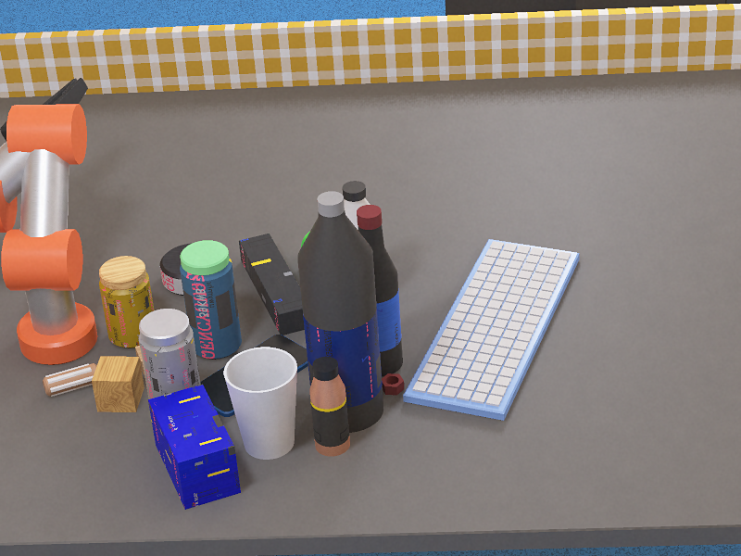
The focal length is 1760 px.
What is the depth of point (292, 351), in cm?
226.7
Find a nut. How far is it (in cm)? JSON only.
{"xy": [393, 384], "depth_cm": 221.2}
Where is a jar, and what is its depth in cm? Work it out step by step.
Position in the image: (210, 298)
Opposite edges: (202, 241), (219, 358)
Size in the image = √((219 − 202)² + (358 − 241)²) = 118 px
Physical size ≈ 15.5 cm
Depth = focal length × physical size / size in the image = 1760 × 15.5 / 118 = 231.2 cm
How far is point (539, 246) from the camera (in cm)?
241.9
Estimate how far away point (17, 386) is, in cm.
225.4
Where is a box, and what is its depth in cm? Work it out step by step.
Position in the image: (194, 447)
Opposite edges: (178, 391), (211, 500)
Size in the image = √((211 − 178)² + (500 − 391)²) = 114 px
Physical size ≈ 14.2 cm
Depth = focal length × physical size / size in the image = 1760 × 14.2 / 114 = 219.2 cm
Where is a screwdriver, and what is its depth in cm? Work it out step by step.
Position in the image: (69, 380)
Opposite edges: (45, 387), (94, 373)
Size in the image = √((94 − 45)² + (387 − 373)²) = 51 px
Physical size ≈ 6.4 cm
Depth = focal length × physical size / size in the image = 1760 × 6.4 / 51 = 220.9 cm
